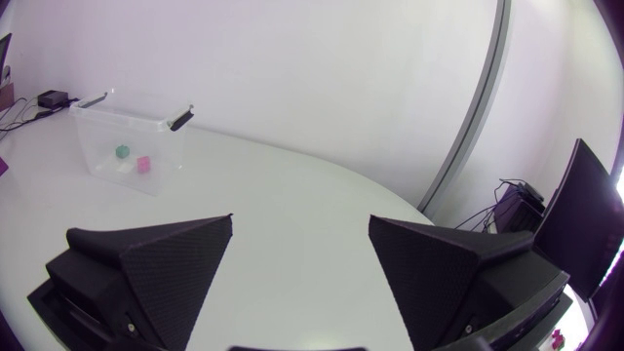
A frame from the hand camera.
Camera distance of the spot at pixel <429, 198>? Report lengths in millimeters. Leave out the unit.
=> 667
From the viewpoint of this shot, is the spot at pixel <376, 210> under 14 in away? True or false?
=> false
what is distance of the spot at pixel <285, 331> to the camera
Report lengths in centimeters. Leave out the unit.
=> 25.2
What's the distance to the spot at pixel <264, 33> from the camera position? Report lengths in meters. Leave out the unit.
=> 0.616
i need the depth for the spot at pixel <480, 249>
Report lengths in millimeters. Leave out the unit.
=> 40
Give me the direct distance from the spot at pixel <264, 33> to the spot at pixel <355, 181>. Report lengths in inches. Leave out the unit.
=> 22.6
